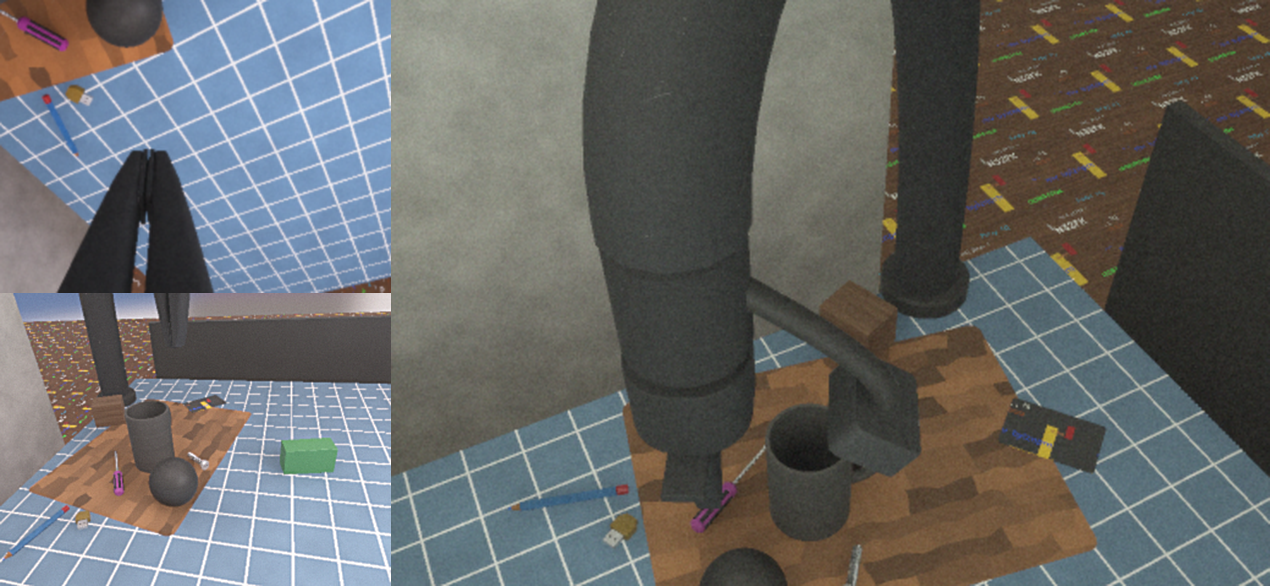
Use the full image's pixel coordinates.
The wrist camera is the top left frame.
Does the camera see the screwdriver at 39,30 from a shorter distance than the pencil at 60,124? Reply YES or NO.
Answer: YES.
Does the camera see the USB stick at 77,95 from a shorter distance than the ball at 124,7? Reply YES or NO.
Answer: NO.
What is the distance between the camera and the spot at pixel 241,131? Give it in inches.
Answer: 15.4in.
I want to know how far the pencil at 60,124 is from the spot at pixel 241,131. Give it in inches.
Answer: 8.8in.
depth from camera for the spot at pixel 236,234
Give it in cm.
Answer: 53.0cm.
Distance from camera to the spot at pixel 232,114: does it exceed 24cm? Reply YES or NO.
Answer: YES.
